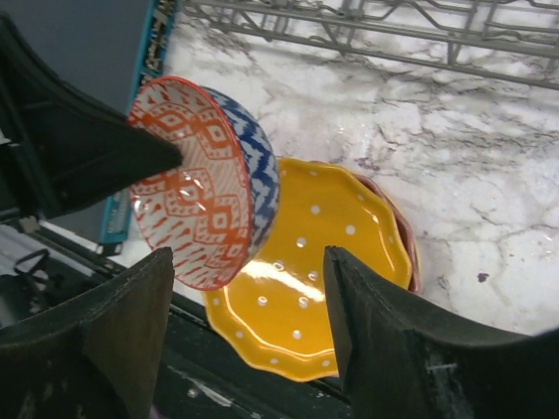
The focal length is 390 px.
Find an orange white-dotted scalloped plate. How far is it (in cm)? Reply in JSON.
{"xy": [270, 313], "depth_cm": 36.8}
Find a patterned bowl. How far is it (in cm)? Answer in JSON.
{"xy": [195, 209], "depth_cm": 26.3}
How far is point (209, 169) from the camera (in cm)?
25.7
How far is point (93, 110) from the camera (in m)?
0.209
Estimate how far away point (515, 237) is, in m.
0.335
